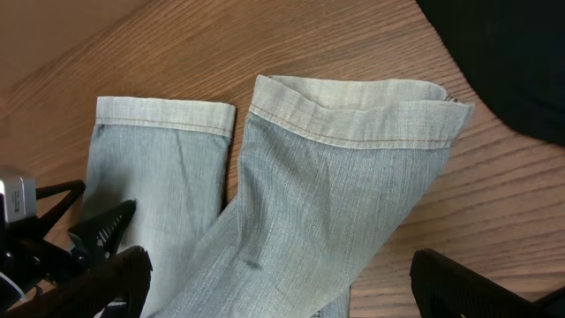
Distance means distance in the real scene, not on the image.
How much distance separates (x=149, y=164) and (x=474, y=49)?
0.34 m

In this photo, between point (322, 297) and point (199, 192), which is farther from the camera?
point (199, 192)

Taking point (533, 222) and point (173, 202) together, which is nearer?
point (533, 222)

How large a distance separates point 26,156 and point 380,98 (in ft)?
1.71

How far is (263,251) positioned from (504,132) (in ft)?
0.72

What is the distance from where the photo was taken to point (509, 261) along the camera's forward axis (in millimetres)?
207

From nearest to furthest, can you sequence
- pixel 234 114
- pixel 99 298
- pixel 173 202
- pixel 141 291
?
pixel 99 298, pixel 141 291, pixel 234 114, pixel 173 202

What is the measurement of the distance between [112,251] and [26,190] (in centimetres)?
10.1

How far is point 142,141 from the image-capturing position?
0.35m

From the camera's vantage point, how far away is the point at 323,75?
271mm

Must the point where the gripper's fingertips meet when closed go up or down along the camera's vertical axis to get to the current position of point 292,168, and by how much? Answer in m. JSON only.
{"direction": "up", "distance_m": 0.025}

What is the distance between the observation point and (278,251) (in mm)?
264

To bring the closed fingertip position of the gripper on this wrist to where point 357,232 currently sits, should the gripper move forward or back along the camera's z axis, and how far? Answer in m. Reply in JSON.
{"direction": "forward", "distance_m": 0.149}

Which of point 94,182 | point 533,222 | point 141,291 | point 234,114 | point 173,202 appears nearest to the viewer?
point 141,291

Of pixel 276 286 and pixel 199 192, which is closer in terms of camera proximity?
pixel 276 286

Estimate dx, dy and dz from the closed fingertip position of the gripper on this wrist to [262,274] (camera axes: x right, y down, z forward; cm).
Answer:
(-1.6, 7.4, 17.3)

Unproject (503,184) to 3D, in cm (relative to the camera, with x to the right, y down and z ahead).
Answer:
(16.7, 2.0, 21.2)

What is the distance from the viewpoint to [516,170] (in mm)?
209

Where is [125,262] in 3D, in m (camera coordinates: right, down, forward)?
(-0.044, 0.030, 0.081)

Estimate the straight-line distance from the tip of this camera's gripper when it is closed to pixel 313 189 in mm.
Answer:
167

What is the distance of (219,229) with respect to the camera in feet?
0.96

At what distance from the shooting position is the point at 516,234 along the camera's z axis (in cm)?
20.6

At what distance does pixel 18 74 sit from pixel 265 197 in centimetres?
47.0

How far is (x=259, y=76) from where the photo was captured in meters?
0.29

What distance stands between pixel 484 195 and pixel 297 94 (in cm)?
17.4

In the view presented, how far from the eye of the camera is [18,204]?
25.4 centimetres

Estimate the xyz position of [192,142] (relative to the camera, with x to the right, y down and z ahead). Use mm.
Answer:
(-99, -17, 321)
